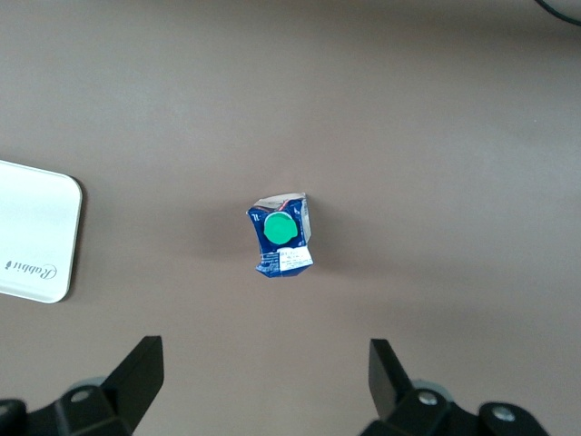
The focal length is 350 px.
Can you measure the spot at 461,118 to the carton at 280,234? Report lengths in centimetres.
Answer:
36 cm
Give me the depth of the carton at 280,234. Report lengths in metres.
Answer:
0.37 m
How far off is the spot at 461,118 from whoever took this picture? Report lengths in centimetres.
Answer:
53 cm
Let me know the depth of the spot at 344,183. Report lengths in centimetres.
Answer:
55 cm
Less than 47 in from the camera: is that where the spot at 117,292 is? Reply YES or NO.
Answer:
YES
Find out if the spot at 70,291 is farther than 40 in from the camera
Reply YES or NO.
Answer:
NO
